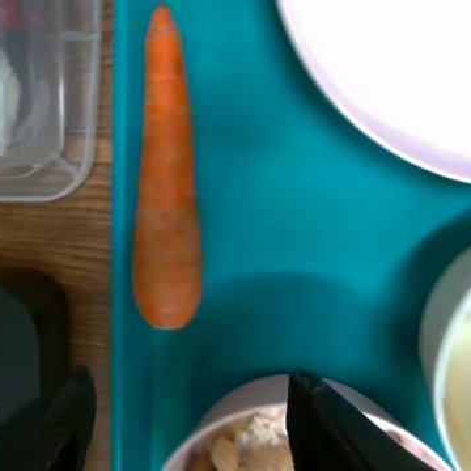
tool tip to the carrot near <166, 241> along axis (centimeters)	7.5
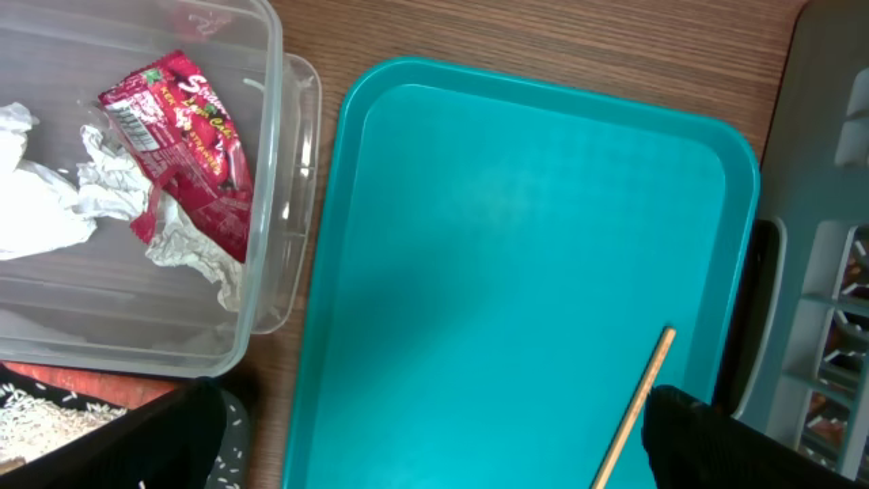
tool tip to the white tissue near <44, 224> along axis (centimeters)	18.4
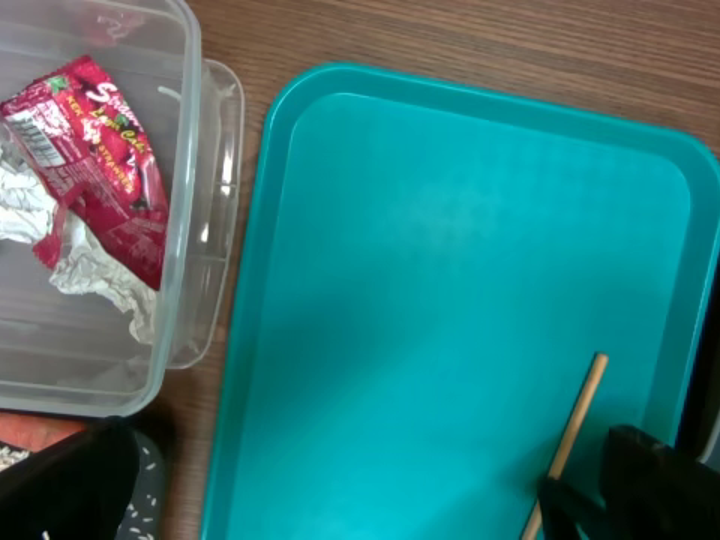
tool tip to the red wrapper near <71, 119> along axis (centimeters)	20.9
